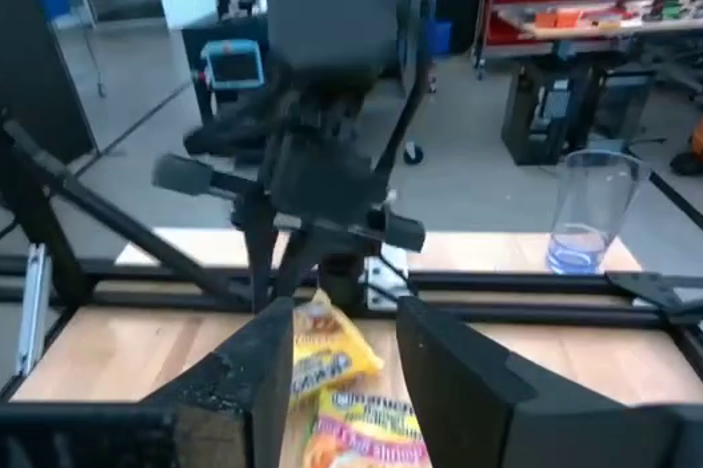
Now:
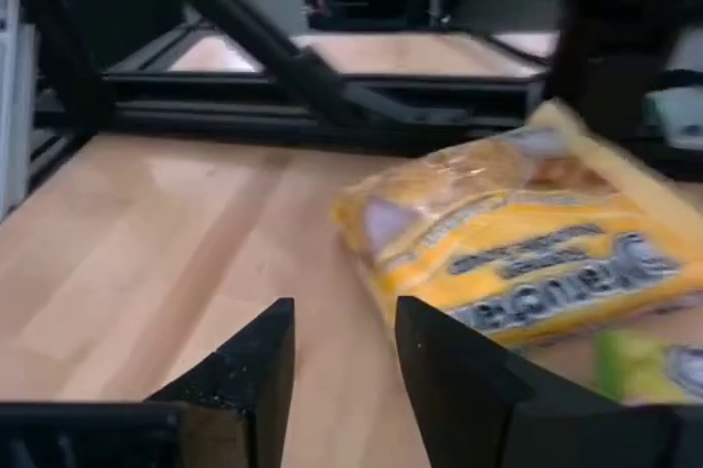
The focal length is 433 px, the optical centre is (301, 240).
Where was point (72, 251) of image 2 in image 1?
[84, 385]
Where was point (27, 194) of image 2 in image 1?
[43, 352]
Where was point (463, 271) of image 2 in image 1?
hidden
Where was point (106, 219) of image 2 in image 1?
[100, 364]
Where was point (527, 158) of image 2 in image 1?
[310, 318]
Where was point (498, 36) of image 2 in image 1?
hidden
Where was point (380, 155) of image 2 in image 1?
[250, 314]
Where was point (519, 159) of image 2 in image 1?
[306, 318]
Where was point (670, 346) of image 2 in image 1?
[342, 394]
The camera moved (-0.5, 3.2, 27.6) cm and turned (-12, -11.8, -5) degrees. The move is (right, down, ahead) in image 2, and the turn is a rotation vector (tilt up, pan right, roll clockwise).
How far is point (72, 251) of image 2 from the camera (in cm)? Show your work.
Match in image 1: (84, 385)
Lens distortion: small
Corrected for the turn = (84, 385) rotated by (12, 11.8, 5) degrees = (186, 269)
Parallax in x = 186 − 72 = 114 px
Pixels from centre = 186 − 301 = -115 px
Depth = (focal length × move right − pixels from centre × move ahead) ÷ parallax = (433 × (-0.5) − (-115) × 27.6) ÷ 114 = (-216.5 − (-3174)) ÷ 114 = 2957.5 ÷ 114 = 25.9 cm
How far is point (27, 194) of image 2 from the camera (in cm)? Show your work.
Match in image 1: (43, 352)
Lens distortion: small
Corrected for the turn = (43, 352) rotated by (12, 11.8, 5) degrees = (153, 236)
Parallax in x = 153 − 27 = 126 px
Pixels from centre = 153 − 301 = -148 px
Depth = (focal length × move right − pixels from centre × move ahead) ÷ parallax = (433 × (-0.5) − (-148) × 27.6) ÷ 126 = (-216.5 − (-4084.8)) ÷ 126 = 3868.3 ÷ 126 = 30.7 cm
